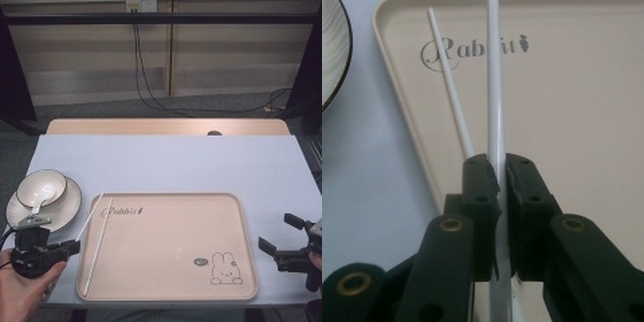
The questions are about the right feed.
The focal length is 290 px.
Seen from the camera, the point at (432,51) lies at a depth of 216 millimeters.
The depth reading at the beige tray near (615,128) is 250 millimeters.
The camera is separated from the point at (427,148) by 183 millimeters.
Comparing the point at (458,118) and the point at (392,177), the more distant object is the point at (458,118).
